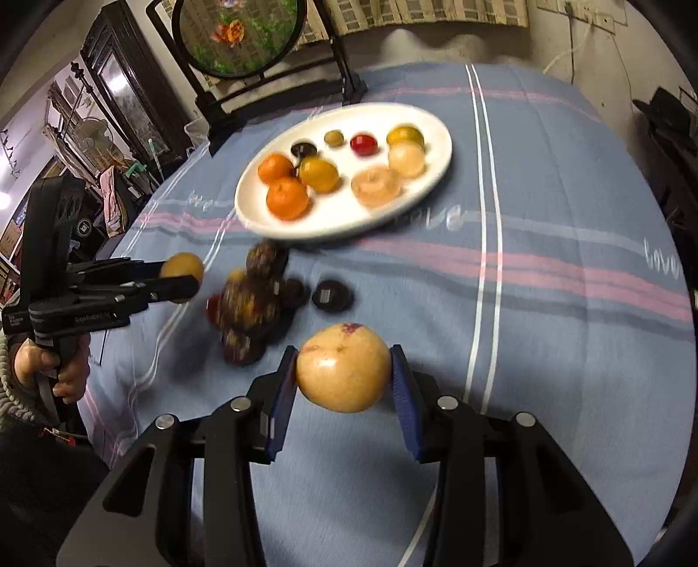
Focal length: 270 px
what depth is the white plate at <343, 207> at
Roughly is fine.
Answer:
Maybe 26 cm.
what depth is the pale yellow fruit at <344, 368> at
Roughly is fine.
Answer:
Maybe 10 cm.
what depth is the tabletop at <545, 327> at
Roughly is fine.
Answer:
Maybe 14 cm.
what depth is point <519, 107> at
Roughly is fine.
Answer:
Maybe 26 cm.
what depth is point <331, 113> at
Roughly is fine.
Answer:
Maybe 34 cm.
